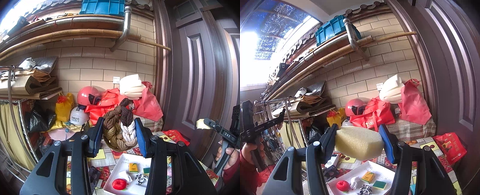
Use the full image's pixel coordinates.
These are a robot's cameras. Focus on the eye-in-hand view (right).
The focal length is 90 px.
For the pale yellow sponge block at [358, 142] versus the spot at pixel [365, 30], closer to the camera is the pale yellow sponge block at [358, 142].
Between the spot at pixel [353, 55] and the spot at pixel [342, 130], the greater distance from the camera belongs to the spot at pixel [353, 55].
The Euclidean distance from the pale yellow sponge block at [358, 142] to the spot at pixel [319, 36] measures one hundred two centimetres.
The camera is separated from the spot at pixel [391, 30] by ninety centimetres.
A string stretched from the spot at pixel [365, 30] to the spot at pixel [342, 130] would measure one hundred thirty-six centimetres.
distance from the spot at pixel [391, 30] to the spot at pixel [353, 55] is roughly sixty-three centimetres
